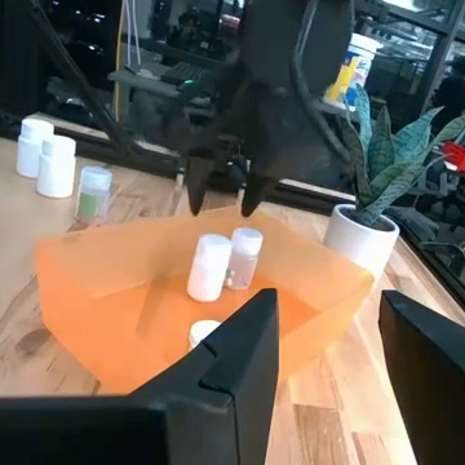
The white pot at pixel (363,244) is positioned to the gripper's right.
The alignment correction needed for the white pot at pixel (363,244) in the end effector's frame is 3.0 inches right and 5.9 inches down.
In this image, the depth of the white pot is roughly 21.4 inches.
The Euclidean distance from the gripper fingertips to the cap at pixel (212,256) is 11.9 inches.
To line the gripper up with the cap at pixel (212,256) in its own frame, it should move 3.5 inches left and 4.1 inches down.
